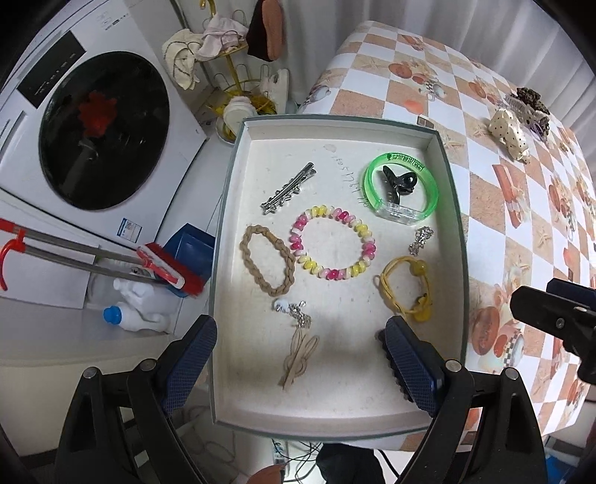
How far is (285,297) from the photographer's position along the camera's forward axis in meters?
0.196

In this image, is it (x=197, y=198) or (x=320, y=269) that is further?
(x=197, y=198)

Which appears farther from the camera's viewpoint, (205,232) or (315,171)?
(205,232)

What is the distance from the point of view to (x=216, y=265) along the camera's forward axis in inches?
6.90

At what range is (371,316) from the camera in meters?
0.187

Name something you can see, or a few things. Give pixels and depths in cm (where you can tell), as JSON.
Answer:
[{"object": "yellow wire rack", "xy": [238, 86]}, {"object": "white front-loading washing machine", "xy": [86, 123]}, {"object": "white bottle", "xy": [137, 311], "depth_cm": 61.7}, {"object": "red-headed broom", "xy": [163, 271], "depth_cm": 60.4}]

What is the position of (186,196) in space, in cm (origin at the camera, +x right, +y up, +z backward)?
(-48.9, 25.1, -87.8)

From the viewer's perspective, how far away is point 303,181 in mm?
217

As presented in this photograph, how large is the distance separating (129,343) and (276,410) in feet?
2.048

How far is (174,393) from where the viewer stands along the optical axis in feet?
0.204

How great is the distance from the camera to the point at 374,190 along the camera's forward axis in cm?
19.9

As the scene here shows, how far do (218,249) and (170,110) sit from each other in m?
0.796

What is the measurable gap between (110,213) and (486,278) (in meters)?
0.910

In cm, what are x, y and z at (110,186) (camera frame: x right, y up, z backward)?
(-59.4, 21.2, -51.2)

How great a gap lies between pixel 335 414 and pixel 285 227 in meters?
0.181

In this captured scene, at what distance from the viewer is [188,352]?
0.257 feet

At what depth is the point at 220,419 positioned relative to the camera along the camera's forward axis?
0.151m

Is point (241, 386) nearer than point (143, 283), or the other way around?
point (241, 386)
